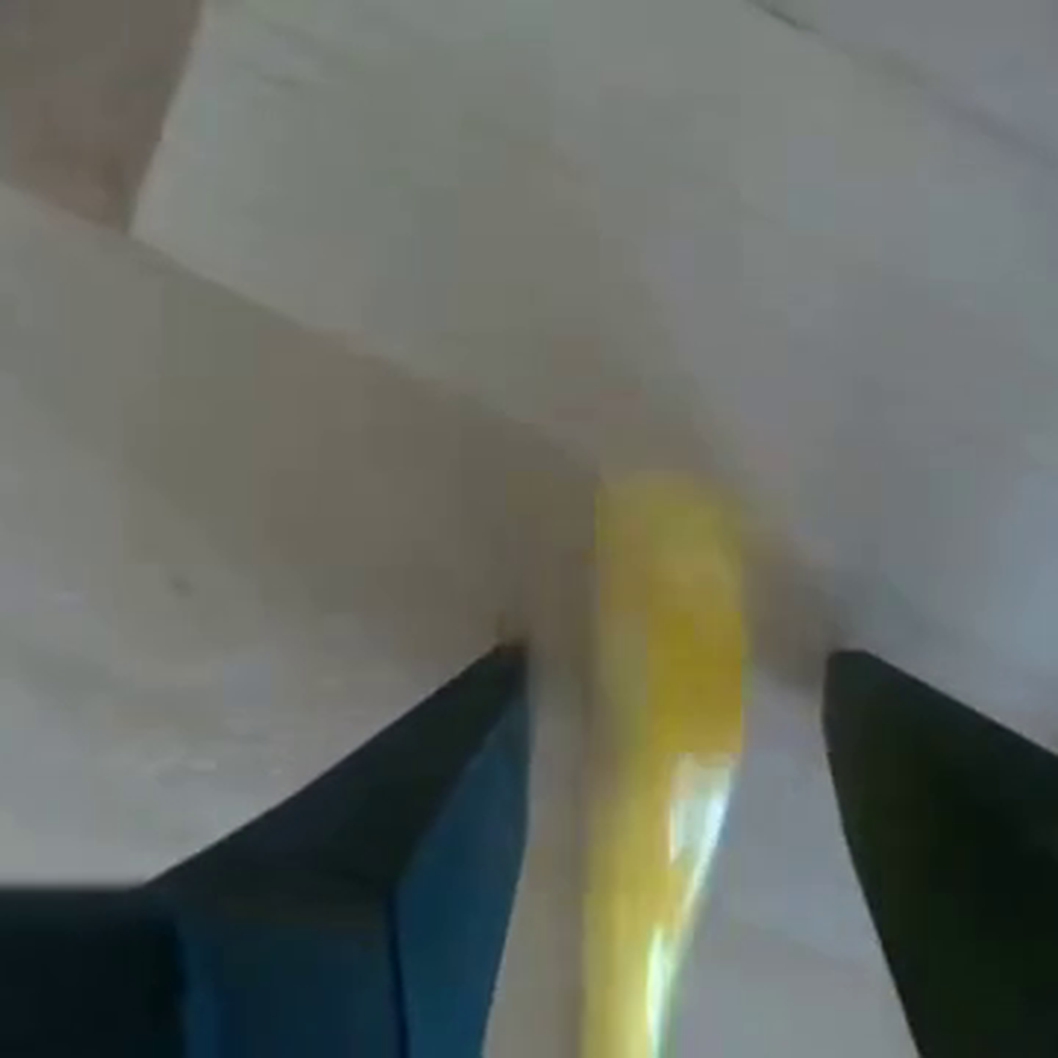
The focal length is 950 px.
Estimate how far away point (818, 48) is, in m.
0.082
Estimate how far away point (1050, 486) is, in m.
0.097
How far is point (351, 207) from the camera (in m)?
0.087
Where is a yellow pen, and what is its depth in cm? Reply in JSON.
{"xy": [668, 721], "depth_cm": 10.3}
